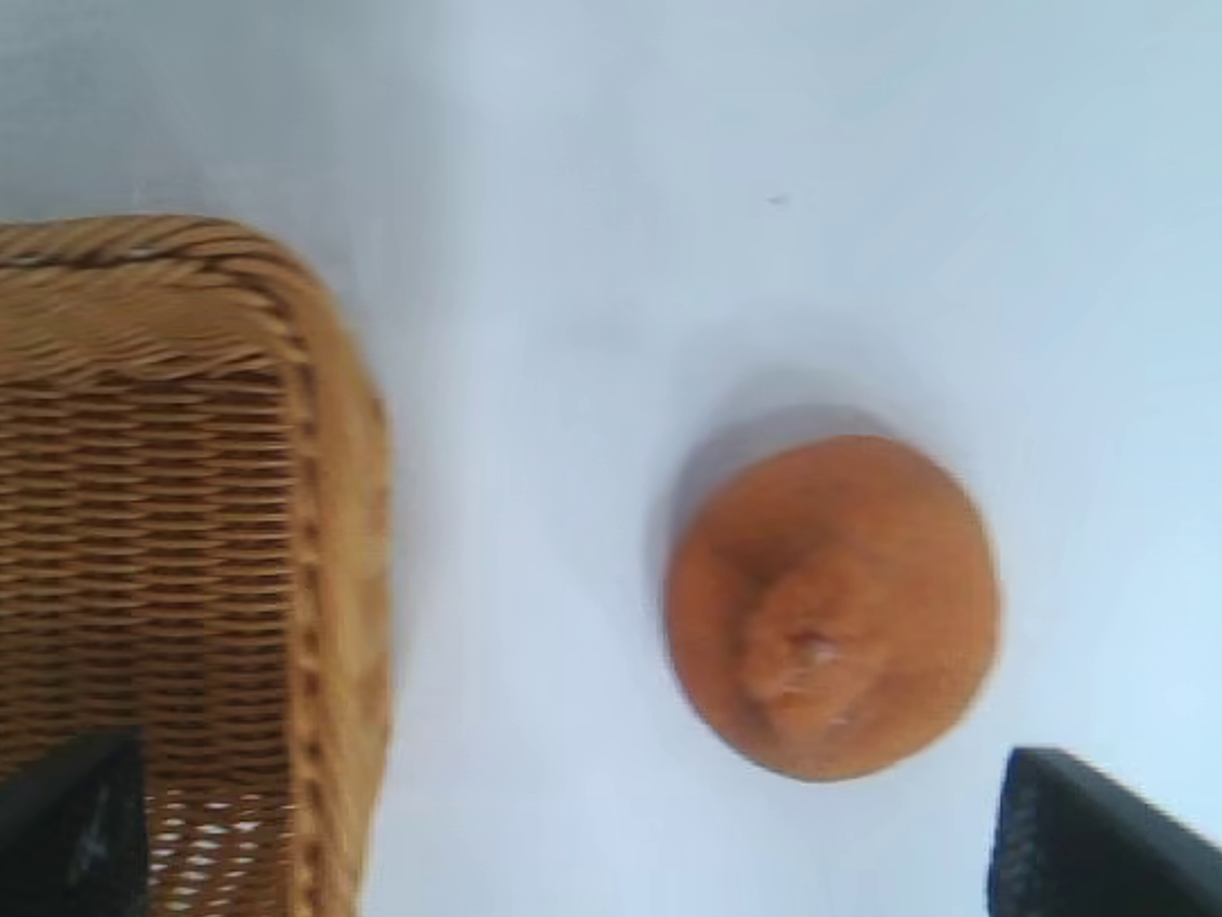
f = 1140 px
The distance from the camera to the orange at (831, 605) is 0.292 metres.
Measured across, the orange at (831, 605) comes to 0.089 metres.
